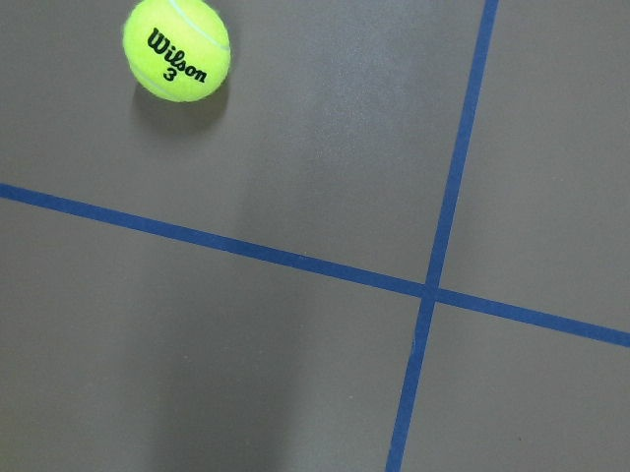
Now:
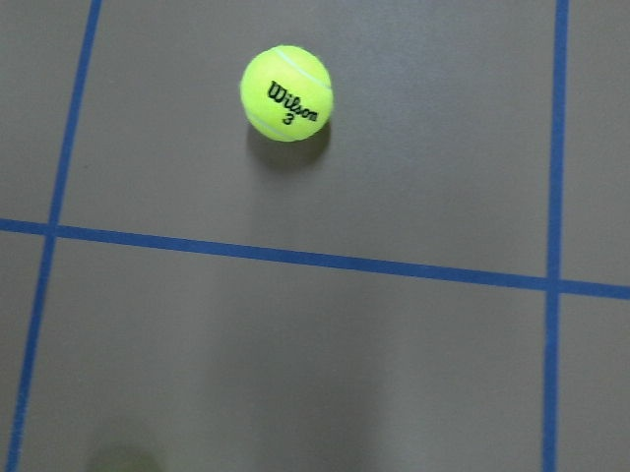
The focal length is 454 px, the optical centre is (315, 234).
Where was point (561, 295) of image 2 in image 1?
[437, 304]
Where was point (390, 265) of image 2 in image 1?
[268, 251]
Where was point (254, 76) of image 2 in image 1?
[138, 20]
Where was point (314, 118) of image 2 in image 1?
[201, 78]
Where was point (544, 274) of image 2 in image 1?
[423, 281]
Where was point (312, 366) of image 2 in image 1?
[168, 348]
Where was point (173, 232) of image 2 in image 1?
[35, 183]
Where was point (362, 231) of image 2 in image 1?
[245, 211]
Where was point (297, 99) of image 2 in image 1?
[181, 53]
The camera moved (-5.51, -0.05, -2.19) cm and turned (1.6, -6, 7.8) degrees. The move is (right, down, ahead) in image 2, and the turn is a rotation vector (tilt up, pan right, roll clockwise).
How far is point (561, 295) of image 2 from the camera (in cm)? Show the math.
Match in image 1: (437, 304)
Lens distortion: small
With the camera's turn undone = (437, 304) rotated by (-1.6, 6, -7.8) degrees = (500, 299)
Parallax in x = 500 − 561 = -61 px
Pixels from centre = 500 − 315 = 185 px
Depth = (focal length × move right − pixels from centre × move ahead) / parallax = (454 × (-5.51) − 185 × (-2.19)) / (-61) = (-2501.54 − (-405.15)) / (-61) = -2096.39 / (-61) = 34.4 cm
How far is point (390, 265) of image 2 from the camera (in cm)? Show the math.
Match in image 1: (268, 251)
Lens distortion: small
With the camera's turn undone = (268, 251) rotated by (-1.6, 6, -7.8) degrees = (319, 267)
Parallax in x = 319 − 390 = -71 px
Pixels from centre = 319 − 315 = 4 px
Depth = (focal length × move right − pixels from centre × move ahead) / parallax = (454 × (-5.51) − 4 × (-2.19)) / (-71) = (-2501.54 − (-8.76)) / (-71) = -2492.78 / (-71) = 35.1 cm
